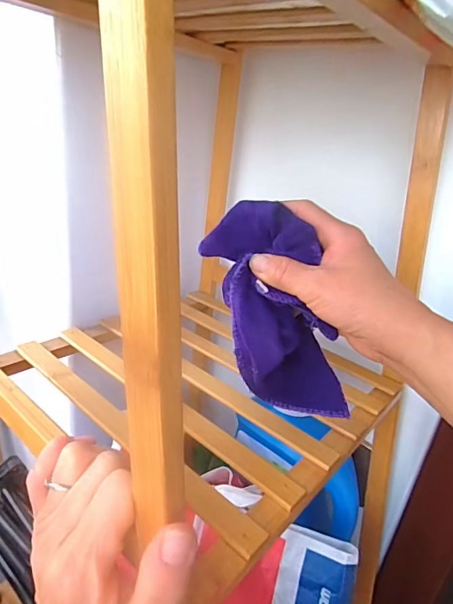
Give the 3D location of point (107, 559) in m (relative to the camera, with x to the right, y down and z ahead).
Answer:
(-0.049, 0.106, 0.172)

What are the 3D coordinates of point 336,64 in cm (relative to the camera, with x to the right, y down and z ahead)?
(10.7, -23.2, 41.0)

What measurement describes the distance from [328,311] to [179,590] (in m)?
0.167

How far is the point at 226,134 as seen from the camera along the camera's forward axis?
49.4 centimetres

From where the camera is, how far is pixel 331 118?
0.432 meters

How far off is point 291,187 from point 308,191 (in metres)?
0.023

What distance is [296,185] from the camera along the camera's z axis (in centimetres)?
48.7

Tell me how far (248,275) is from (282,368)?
8.8cm

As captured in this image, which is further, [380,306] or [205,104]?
[205,104]

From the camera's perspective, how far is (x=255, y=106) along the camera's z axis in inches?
19.14

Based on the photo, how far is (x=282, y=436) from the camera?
1.058 ft

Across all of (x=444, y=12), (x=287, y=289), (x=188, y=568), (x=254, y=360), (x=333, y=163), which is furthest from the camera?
(x=333, y=163)

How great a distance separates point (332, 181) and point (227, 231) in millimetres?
203

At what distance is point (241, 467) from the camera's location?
0.945 ft

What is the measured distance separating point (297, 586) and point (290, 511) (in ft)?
0.562

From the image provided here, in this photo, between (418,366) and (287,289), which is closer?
(418,366)

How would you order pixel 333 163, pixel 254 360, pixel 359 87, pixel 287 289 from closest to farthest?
1. pixel 287 289
2. pixel 254 360
3. pixel 359 87
4. pixel 333 163

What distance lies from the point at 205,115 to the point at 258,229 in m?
0.265

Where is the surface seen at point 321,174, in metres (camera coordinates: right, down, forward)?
(0.104, -0.140, 0.460)

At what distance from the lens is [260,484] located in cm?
28.0

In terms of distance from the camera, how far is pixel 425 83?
1.129 ft

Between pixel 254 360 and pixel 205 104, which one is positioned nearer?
pixel 254 360

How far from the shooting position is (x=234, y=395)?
0.359 metres
